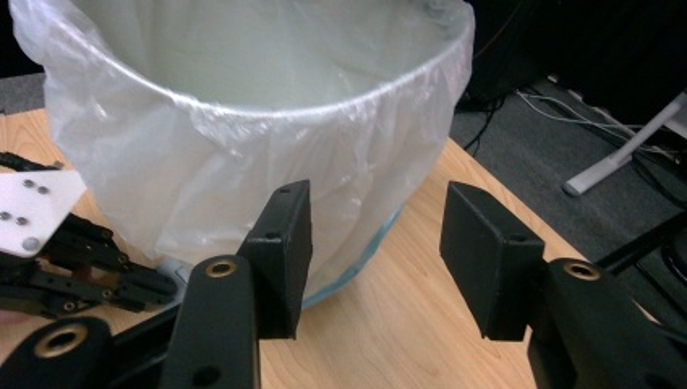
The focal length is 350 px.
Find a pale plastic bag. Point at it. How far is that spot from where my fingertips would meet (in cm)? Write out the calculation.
Where the fingertips would meet: pixel (370, 214), depth ≈ 11.2 cm
Pale plastic bag: pixel (187, 60), depth ≈ 26.7 cm
Ahead = object depth − fingertip depth = 26.7 − 11.2 = 15.5 cm
Right of the fingertips ≈ -12.8 cm
Down from the fingertips ≈ -10.8 cm
Total distance = √(ahead² + right² + down²) = √(15.5² + (-12.8)² + (-10.8)²) = 22.8 cm
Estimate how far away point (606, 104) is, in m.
1.816
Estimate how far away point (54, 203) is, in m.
0.193
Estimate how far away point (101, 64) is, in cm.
12.0
